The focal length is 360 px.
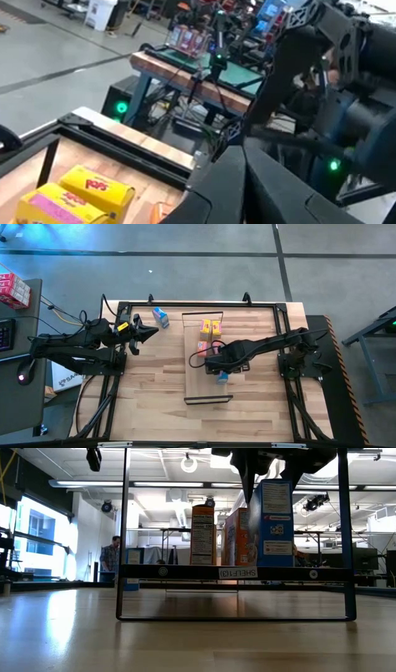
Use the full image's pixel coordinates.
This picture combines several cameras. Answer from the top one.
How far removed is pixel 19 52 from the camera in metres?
3.77

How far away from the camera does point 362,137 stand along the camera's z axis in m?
0.30

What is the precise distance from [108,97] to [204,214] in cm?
242.5

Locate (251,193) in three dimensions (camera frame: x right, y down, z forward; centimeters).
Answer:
(1.3, 2.0, 8.7)

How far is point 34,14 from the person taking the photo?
5254mm

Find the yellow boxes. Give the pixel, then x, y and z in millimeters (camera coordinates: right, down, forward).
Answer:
[73,207], at (-115, 89, 339)

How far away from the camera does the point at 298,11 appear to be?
56.2 centimetres

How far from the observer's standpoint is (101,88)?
146.15 inches

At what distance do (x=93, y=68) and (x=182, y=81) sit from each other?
264.8 cm

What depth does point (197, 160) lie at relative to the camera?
904mm

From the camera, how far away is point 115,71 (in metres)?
4.39

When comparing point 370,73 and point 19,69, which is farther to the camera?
point 19,69

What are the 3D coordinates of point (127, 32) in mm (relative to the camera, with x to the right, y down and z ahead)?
(-1178, -1338, 6070)

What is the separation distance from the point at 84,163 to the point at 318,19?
0.53 metres

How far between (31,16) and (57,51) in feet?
4.56

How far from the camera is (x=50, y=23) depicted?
5.22 metres

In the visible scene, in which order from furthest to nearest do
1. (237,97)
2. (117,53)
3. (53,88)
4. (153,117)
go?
(117,53)
(53,88)
(153,117)
(237,97)

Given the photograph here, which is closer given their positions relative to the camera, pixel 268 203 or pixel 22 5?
pixel 268 203
